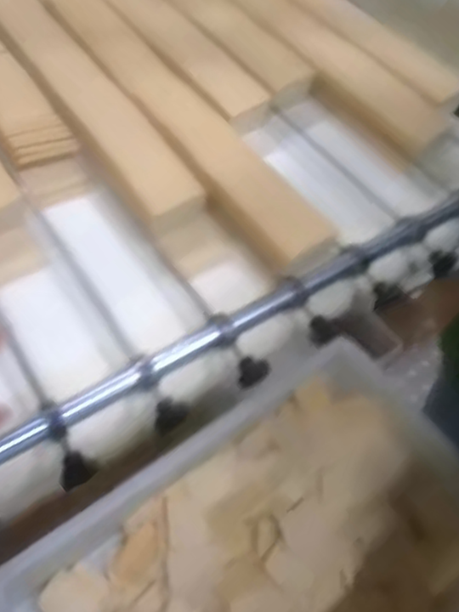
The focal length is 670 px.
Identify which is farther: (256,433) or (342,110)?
(256,433)

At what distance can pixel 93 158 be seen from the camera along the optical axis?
0.799m

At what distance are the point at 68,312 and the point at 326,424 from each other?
1.749ft

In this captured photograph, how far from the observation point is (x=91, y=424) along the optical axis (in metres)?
0.650

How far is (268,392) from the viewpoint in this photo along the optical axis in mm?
1059

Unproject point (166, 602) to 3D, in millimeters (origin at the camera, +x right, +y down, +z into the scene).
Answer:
(-89, 374, 942)

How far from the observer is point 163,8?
89.7 cm

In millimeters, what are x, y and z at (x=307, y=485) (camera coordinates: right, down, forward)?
(104, 248, 1040)

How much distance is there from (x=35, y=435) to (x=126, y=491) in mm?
346

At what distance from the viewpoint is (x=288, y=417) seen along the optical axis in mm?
1177

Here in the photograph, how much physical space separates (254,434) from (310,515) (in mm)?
182

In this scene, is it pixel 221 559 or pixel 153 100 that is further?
pixel 221 559

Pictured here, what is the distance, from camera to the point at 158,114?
81.8 cm

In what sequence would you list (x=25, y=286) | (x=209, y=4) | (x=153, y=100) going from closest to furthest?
1. (x=25, y=286)
2. (x=153, y=100)
3. (x=209, y=4)

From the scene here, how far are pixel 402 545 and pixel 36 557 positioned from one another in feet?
1.741

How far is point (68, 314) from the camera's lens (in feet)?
2.425

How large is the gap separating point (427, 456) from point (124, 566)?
47.1 cm

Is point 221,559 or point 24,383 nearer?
point 24,383

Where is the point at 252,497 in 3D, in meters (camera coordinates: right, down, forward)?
(0.025, 0.263, 1.026)

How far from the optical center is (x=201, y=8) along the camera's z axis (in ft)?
3.028

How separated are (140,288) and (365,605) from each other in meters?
0.513

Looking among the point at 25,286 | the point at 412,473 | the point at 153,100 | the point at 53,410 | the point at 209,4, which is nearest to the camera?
the point at 53,410

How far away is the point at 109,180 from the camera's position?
2.590 feet
